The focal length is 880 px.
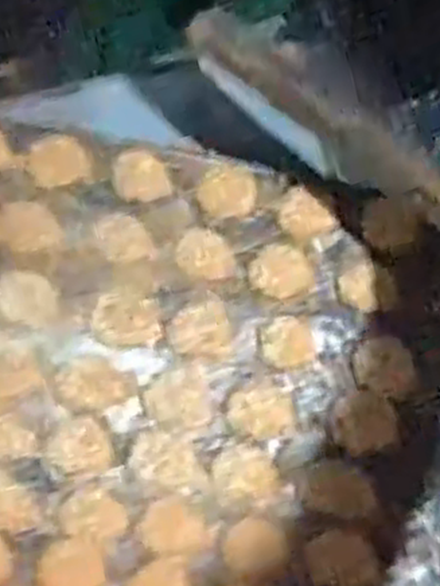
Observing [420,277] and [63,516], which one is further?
[420,277]

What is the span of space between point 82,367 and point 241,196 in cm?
16.1

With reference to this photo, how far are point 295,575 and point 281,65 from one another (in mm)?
342

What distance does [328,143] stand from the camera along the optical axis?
0.63m

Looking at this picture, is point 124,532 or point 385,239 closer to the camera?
point 124,532

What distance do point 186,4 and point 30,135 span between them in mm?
137

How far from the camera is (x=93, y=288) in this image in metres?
0.60

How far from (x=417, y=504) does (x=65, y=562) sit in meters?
0.24

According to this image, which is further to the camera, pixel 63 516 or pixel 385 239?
pixel 385 239

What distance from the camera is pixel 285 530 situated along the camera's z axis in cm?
57.8

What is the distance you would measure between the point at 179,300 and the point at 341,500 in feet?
0.57

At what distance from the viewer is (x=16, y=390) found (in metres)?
0.58

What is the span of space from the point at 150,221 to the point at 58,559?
0.777 ft

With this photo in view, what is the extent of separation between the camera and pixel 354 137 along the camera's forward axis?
622 millimetres

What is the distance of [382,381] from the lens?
2.022ft

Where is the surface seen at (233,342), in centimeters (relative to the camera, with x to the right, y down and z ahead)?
(0.9, 3.4, 61.0)

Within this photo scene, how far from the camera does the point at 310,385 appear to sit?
0.61 meters

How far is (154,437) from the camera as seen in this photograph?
58.5 cm

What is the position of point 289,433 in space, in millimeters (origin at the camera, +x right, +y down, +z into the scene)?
(47, 95, 601)

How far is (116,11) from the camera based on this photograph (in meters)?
0.62

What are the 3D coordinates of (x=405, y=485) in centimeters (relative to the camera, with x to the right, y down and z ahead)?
(12.4, 13.0, 60.3)
